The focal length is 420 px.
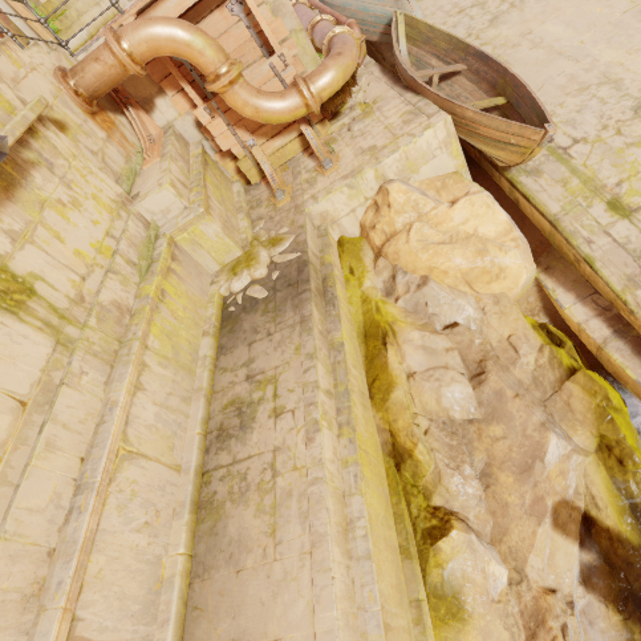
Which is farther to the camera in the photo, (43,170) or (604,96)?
(604,96)

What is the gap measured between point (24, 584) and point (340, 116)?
8.28m

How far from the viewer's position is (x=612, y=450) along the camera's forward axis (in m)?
5.31

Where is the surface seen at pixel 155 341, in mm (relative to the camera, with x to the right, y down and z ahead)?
(-2042, 252, 5451)

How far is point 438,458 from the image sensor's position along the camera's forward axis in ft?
17.1

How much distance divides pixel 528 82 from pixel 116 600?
32.6 ft

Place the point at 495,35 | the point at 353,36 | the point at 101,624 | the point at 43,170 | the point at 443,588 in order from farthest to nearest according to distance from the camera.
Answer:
the point at 495,35 → the point at 353,36 → the point at 43,170 → the point at 443,588 → the point at 101,624

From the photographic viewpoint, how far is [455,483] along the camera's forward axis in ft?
16.7

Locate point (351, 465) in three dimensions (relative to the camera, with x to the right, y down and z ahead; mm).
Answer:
(343, 1542, 4598)

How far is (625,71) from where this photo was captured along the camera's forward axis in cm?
700

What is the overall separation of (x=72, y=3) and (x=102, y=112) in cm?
749

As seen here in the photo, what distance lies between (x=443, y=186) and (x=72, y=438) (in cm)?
639

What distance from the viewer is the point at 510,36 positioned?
869 cm

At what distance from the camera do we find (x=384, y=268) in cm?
719

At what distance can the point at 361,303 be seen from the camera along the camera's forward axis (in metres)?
6.88

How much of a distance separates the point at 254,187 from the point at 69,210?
4.08m

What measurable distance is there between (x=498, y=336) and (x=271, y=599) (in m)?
4.60

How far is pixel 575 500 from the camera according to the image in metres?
5.06

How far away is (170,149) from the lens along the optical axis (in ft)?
23.5

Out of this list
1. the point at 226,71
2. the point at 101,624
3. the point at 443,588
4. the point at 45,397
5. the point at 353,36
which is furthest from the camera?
the point at 353,36

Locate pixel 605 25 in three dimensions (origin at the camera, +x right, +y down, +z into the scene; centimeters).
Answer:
(544, -562, 762)

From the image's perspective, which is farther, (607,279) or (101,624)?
(607,279)

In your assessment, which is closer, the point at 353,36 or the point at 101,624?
the point at 101,624
